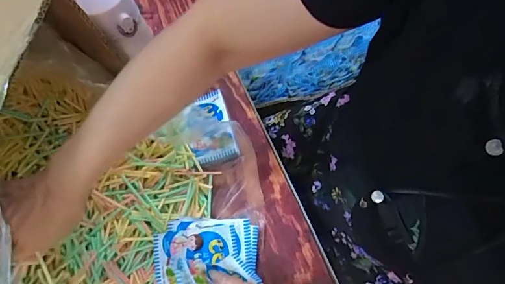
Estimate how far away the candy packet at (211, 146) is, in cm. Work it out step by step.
Edges: (200, 96), (220, 162)
True size ≈ 10.1 cm
Size in the image = √((220 − 200)² + (162 − 96)²) = 69 px
Focal length ≈ 370 px
Distance = focal length × true size ÷ size in the image = 370 × 10.1 ÷ 69 = 54.2 cm
